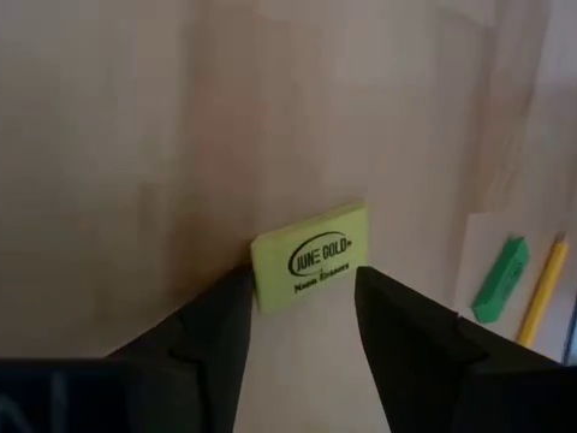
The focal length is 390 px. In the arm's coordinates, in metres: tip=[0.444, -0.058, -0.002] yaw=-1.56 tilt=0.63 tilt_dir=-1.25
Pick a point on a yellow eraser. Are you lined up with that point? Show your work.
Yellow eraser: at (304, 254)
Spot straight below the gripper: (303, 284)
Gap right in the picture ≈ -0.001 m
Gap up in the picture ≈ 0.010 m
Picture right, in the arm's axes = (cos(yaw), sin(yaw)) = (cos(-1.56), sin(-1.56)) = (0.011, -1.000)
Picture up, in the arm's axes = (-sin(yaw), cos(yaw)) = (1.000, 0.011)
Move = gap right × picture right + gap up × picture up = -0.001 × (0.011, -1.000) + 0.010 × (1.000, 0.011) = (0.010, 0.001) m
Target = tip + move = (0.444, -0.058) + (0.010, 0.001) = (0.454, -0.057) m
Length of the move = √(0.010² + 0.001²) = 0.010 m
Lined up (within 0.02 m)? 0.010 < 0.02, so yes
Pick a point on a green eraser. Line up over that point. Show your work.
Green eraser: at (500, 283)
Spot straight below the gripper: (303, 284)
Gap right in the picture ≈ 0.134 m
Gap up in the picture ≈ -0.027 m
Picture right, in the arm's axes = (cos(yaw), sin(yaw)) = (cos(-1.56), sin(-1.56)) = (0.011, -1.000)
Picture up, in the arm's axes = (-sin(yaw), cos(yaw)) = (1.000, 0.011)
Move = gap right × picture right + gap up × picture up = 0.134 × (0.011, -1.000) + (-0.027) × (1.000, 0.011) = (-0.026, -0.134) m
Target = tip + move = (0.444, -0.058) + (-0.026, -0.134) = (0.418, -0.192) m
Length of the move = √((-0.026)² + (-0.134)²) = 0.136 m
Lined up to begin with (within 0.02 m)? 0.136 ≥ 0.02, so no
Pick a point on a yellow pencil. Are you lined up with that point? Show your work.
Yellow pencil: at (548, 282)
Spot straight below the gripper: (303, 284)
Gap right in the picture ≈ 0.206 m
Gap up in the picture ≈ -0.043 m
Picture right, in the arm's axes = (cos(yaw), sin(yaw)) = (cos(-1.56), sin(-1.56)) = (0.011, -1.000)
Picture up, in the arm's axes = (-sin(yaw), cos(yaw)) = (1.000, 0.011)
Move = gap right × picture right + gap up × picture up = 0.206 × (0.011, -1.000) + (-0.043) × (1.000, 0.011) = (-0.041, -0.206) m
Target = tip + move = (0.444, -0.058) + (-0.041, -0.206) = (0.403, -0.264) m
Length of the move = √((-0.041)² + (-0.206)²) = 0.210 m
Lined up (within 0.02 m)? 0.210 ≥ 0.02, so no
